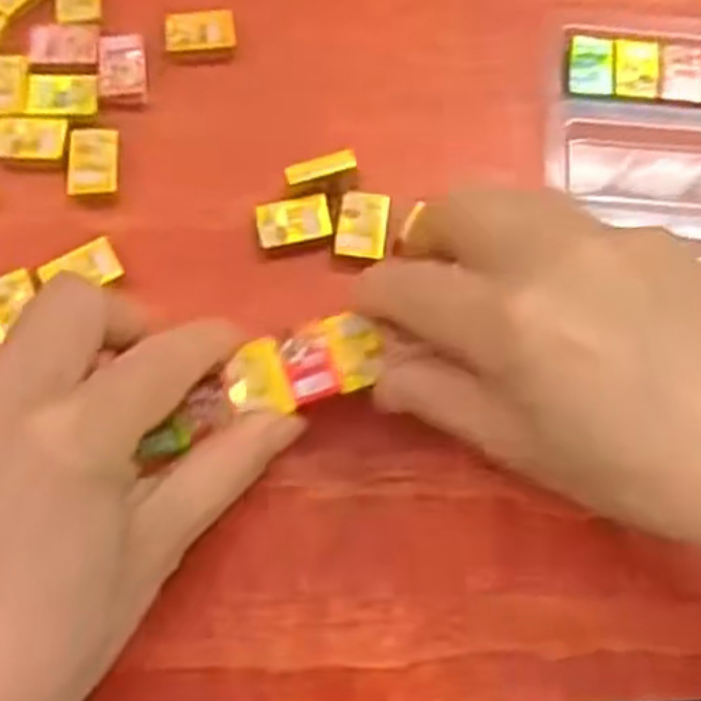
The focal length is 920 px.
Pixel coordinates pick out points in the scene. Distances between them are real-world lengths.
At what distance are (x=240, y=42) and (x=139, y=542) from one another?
0.20m

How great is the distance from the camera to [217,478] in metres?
0.26

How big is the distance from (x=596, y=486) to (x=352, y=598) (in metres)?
0.10

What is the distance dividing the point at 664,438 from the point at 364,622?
12.6 cm

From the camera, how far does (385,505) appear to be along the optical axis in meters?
0.31

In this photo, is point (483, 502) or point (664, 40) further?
point (664, 40)

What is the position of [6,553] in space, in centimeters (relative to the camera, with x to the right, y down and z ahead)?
(-7.9, 4.6, 21.7)

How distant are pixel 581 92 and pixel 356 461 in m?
0.16

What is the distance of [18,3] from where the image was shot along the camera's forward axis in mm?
349

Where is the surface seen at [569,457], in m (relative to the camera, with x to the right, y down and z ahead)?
(0.054, 0.026, 0.227)

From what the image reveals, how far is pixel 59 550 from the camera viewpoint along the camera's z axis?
219mm

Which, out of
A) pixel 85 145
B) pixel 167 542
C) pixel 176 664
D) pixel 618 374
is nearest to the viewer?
pixel 618 374

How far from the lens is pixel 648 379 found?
214mm

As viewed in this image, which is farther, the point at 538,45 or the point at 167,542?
the point at 538,45

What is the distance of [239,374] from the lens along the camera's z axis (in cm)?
28.9

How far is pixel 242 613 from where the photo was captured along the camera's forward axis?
11.79 inches

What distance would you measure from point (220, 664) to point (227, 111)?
0.19 meters

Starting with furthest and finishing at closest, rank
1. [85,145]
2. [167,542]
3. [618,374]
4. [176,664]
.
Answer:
1. [85,145]
2. [176,664]
3. [167,542]
4. [618,374]

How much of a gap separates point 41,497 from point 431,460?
13.2cm

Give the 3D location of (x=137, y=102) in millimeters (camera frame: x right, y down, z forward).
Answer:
(-79, -92, 340)

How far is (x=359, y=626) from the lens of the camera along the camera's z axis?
298 millimetres

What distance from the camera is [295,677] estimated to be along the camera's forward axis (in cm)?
29.4
